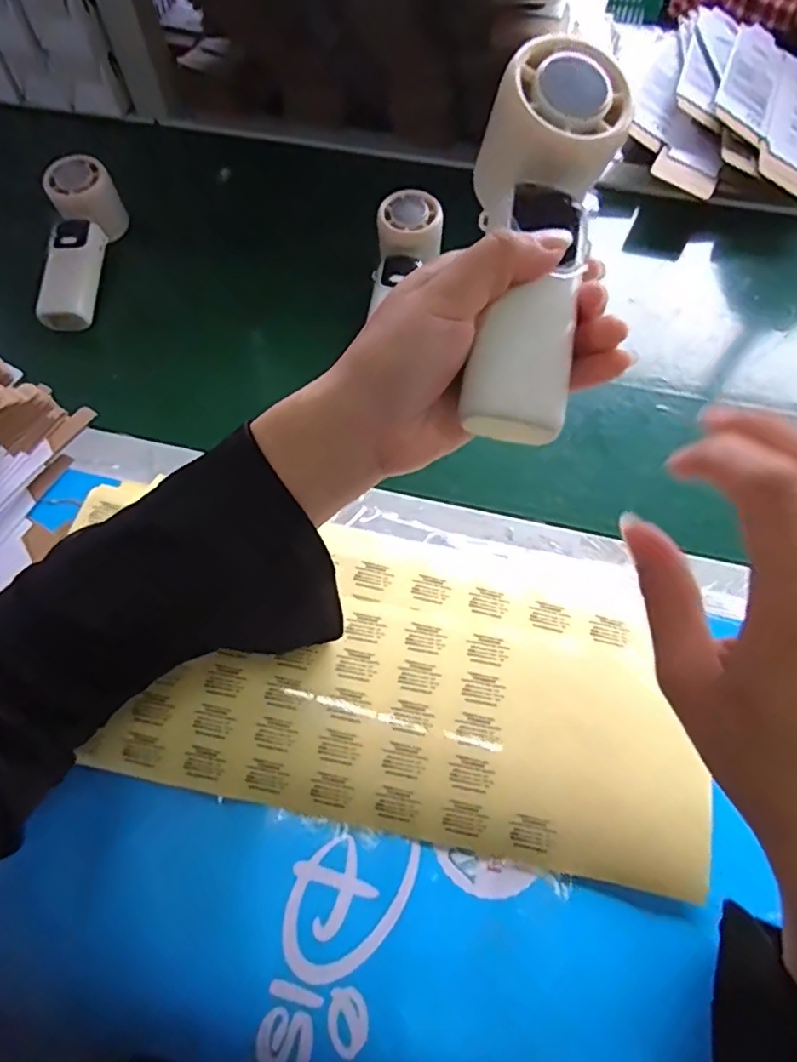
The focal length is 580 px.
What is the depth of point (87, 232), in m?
0.49
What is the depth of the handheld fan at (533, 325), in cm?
24.2
